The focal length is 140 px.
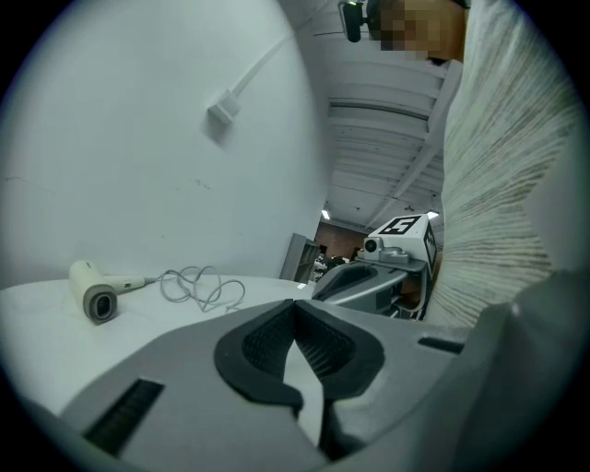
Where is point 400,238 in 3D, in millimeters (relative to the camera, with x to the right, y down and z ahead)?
(138, 4, 155)

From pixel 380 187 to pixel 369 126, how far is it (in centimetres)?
183.2

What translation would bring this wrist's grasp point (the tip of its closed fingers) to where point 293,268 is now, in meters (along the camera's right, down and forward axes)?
(-0.013, 0.255, 1.137)

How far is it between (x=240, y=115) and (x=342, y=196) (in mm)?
3401

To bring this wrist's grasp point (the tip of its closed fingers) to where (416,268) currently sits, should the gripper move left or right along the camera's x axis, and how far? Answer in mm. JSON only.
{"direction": "right", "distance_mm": 126}

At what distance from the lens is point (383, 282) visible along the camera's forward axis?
117 mm

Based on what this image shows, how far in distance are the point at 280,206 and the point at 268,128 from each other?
1.537ft

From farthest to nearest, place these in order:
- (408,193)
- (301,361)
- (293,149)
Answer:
1. (408,193)
2. (293,149)
3. (301,361)

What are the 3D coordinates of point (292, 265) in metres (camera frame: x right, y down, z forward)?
(-0.014, 0.282, 1.247)

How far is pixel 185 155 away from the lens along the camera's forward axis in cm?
30.2

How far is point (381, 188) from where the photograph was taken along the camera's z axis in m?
2.625

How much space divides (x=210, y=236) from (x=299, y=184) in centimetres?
81.5

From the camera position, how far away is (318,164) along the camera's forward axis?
1391 mm

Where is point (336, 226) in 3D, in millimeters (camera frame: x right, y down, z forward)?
(1297, -268, 4107)

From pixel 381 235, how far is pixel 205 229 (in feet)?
1.683

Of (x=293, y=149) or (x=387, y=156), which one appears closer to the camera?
(x=293, y=149)

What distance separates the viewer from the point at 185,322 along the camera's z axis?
0.213m

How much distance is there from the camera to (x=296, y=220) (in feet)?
4.093

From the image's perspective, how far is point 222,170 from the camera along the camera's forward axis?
0.439 meters

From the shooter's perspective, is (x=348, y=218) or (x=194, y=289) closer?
(x=194, y=289)

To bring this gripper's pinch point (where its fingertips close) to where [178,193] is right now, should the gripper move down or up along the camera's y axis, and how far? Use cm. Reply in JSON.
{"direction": "up", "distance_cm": 17.3}

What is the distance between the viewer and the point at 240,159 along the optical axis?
19.33 inches

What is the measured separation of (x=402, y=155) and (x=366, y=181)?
1063mm

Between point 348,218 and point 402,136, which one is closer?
point 402,136

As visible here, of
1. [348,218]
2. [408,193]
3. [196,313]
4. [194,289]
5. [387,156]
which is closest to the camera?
[196,313]

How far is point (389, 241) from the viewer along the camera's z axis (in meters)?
0.172

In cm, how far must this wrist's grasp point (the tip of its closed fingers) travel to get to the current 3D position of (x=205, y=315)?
29.0
